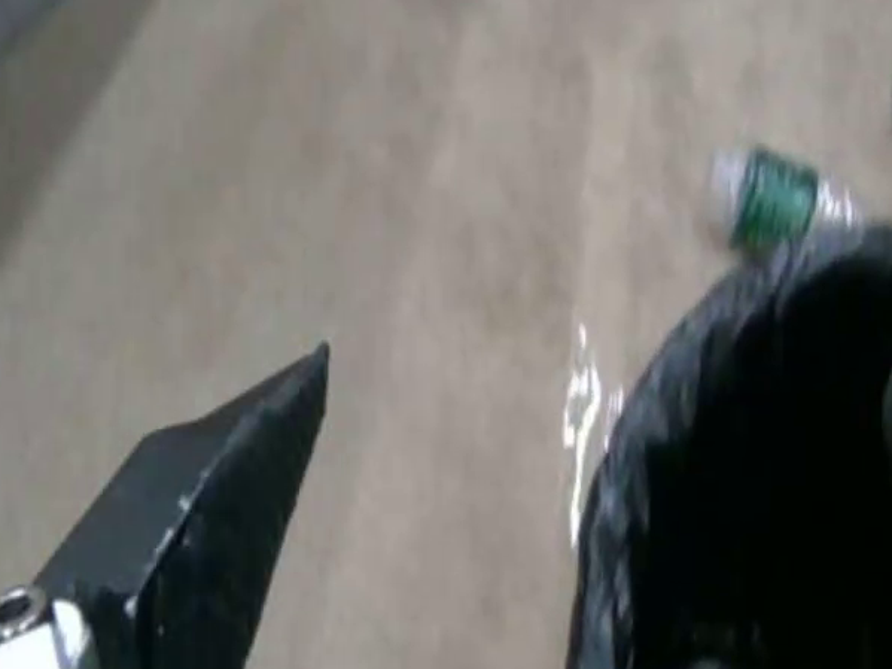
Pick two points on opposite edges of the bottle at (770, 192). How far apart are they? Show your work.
True span ≈ 9.8 cm
Opposite edges: (711, 209), (824, 177)
Apparent span = √((824 − 711)² + (209 − 177)²) = 117 px
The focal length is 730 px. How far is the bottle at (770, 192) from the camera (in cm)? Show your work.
Depth = focal length × true span / apparent span = 730 × 9.8 / 117 = 61.1 cm
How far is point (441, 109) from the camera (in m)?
0.69
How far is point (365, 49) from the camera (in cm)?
71.3
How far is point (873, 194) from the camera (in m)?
0.68
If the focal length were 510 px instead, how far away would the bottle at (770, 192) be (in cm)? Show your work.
Depth = focal length × true span / apparent span = 510 × 9.8 / 117 = 42.7 cm
